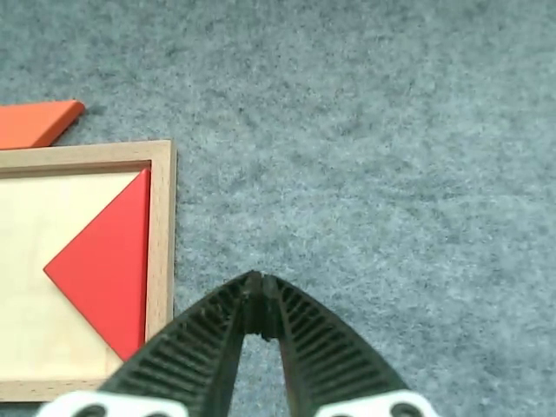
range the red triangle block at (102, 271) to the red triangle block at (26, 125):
90 millimetres.
